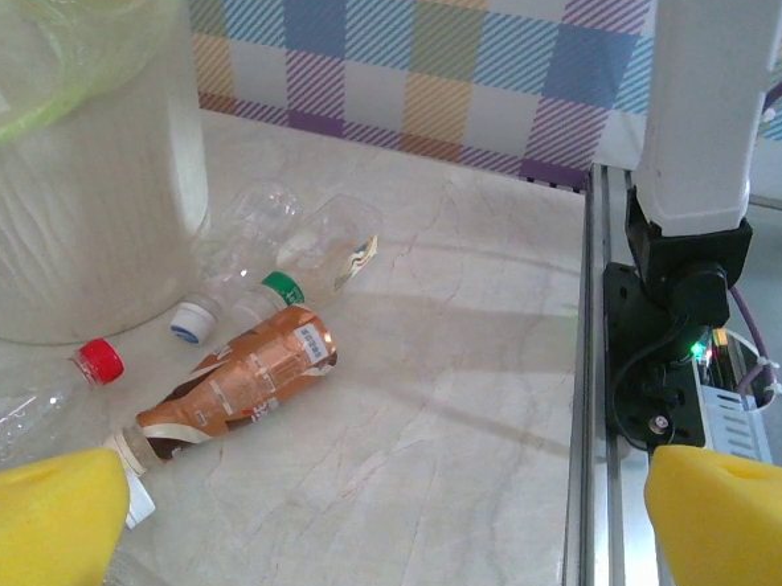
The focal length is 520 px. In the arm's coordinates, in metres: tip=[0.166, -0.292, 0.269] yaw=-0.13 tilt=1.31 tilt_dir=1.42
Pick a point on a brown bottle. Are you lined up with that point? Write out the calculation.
Brown bottle: at (237, 384)
Spot straight below the gripper: below the image
Error right in the image ~ -0.083 m
Error up in the image ~ 0.167 m
Image right, in the arm's axes = (cos(yaw), sin(yaw)) = (cos(-0.13), sin(-0.13)) = (0.992, -0.130)
Image up, in the arm's axes = (-sin(yaw), cos(yaw)) = (0.130, 0.992)
Move = error right * image right + error up * image up = -0.083 * (0.992, -0.130) + 0.167 * (0.130, 0.992) = (-0.061, 0.176) m
Goal = tip + move = (0.166, -0.292) + (-0.061, 0.176) = (0.105, -0.116) m
Length of the move = sqrt((-0.061)**2 + 0.176**2) = 0.186 m
Lined up (within 0.02 m)? 0.186 >= 0.02, so no
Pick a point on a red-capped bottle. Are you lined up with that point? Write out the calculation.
Red-capped bottle: at (45, 404)
Spot straight below the gripper: below the image
Error right in the image ~ -0.226 m
Error up in the image ~ 0.174 m
Image right, in the arm's axes = (cos(yaw), sin(yaw)) = (cos(-0.13), sin(-0.13)) = (0.992, -0.130)
Image up, in the arm's axes = (-sin(yaw), cos(yaw)) = (0.130, 0.992)
Move = error right * image right + error up * image up = -0.226 * (0.992, -0.130) + 0.174 * (0.130, 0.992) = (-0.202, 0.202) m
Goal = tip + move = (0.166, -0.292) + (-0.202, 0.202) = (-0.036, -0.090) m
Length of the move = sqrt((-0.202)**2 + 0.202**2) = 0.286 m
Lined up (within 0.02 m)? 0.286 >= 0.02, so no
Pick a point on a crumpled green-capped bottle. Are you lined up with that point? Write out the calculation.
Crumpled green-capped bottle: at (323, 249)
Spot straight below the gripper: below the image
Error right in the image ~ -0.041 m
Error up in the image ~ 0.355 m
Image right, in the arm's axes = (cos(yaw), sin(yaw)) = (cos(-0.13), sin(-0.13)) = (0.992, -0.130)
Image up, in the arm's axes = (-sin(yaw), cos(yaw)) = (0.130, 0.992)
Move = error right * image right + error up * image up = -0.041 * (0.992, -0.130) + 0.355 * (0.130, 0.992) = (0.005, 0.357) m
Goal = tip + move = (0.166, -0.292) + (0.005, 0.357) = (0.171, 0.065) m
Length of the move = sqrt(0.005**2 + 0.357**2) = 0.357 m
Lined up (within 0.02 m)? 0.357 >= 0.02, so no
